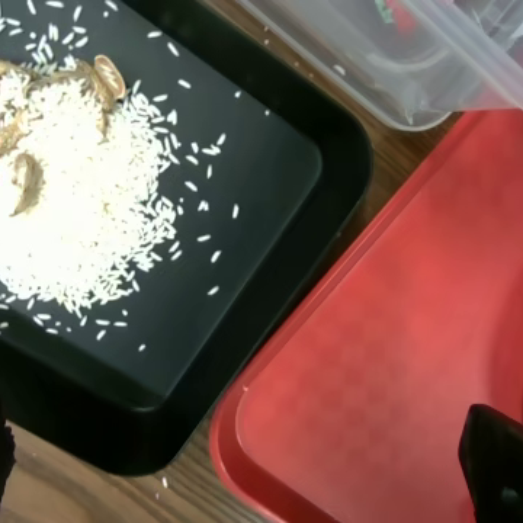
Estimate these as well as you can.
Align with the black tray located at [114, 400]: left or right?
Left.

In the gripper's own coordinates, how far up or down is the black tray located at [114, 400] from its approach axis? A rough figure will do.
Down: 10cm.

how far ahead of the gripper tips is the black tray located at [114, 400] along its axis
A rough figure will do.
12cm.

